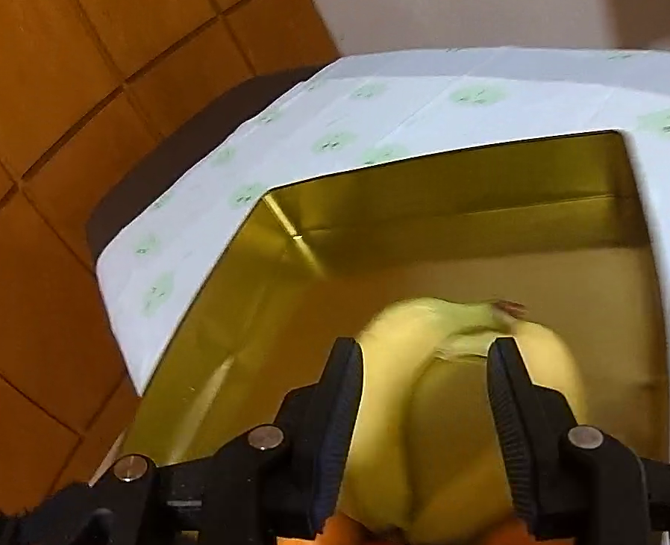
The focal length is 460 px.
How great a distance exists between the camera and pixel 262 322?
0.340 metres

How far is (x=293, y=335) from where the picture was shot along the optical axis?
31.4 centimetres

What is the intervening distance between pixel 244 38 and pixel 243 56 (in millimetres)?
61

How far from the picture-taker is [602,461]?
2.59 inches

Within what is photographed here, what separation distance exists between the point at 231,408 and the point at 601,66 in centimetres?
44.4

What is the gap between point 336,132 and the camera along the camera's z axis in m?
0.524

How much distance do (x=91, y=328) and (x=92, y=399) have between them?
7.95 inches

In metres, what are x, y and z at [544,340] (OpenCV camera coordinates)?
(0.094, 0.033, 0.193)

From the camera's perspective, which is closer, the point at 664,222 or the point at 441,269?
the point at 664,222

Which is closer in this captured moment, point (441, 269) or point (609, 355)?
point (609, 355)

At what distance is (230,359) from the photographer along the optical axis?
32.7 centimetres

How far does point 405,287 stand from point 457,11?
1.243 meters

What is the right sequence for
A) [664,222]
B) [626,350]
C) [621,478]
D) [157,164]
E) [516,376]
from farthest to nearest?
[157,164]
[664,222]
[626,350]
[516,376]
[621,478]

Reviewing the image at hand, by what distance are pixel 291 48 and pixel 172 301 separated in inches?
50.78

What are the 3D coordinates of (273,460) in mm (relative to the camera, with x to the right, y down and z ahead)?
(-12, 34, 78)

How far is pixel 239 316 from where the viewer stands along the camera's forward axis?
339mm

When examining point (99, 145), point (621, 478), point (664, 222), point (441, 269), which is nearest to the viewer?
point (621, 478)

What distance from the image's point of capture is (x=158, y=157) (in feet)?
2.978

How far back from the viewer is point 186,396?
0.295 meters

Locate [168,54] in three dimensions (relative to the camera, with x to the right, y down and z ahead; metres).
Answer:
(-0.502, -0.594, 1.143)

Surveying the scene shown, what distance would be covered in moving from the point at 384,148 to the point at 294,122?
9.24 inches

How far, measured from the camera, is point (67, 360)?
42.16 inches

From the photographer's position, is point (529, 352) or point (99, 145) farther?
point (99, 145)
